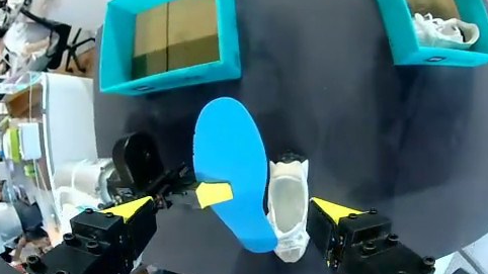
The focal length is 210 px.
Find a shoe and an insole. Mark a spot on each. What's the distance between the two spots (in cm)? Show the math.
Shoe: pixel (288, 184), depth ~ 42.2 cm
Insole: pixel (229, 146), depth ~ 23.9 cm
Gap across the image ~ 15.7 cm
Depth gap = 42.2 - 23.9 = 18.3 cm
Distance = sqrt(gap across the image**2 + depth gap**2) = sqrt(15.7**2 + 18.3**2) = 24.1 cm
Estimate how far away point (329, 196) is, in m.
0.479
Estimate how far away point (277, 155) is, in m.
0.516
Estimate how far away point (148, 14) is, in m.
0.610
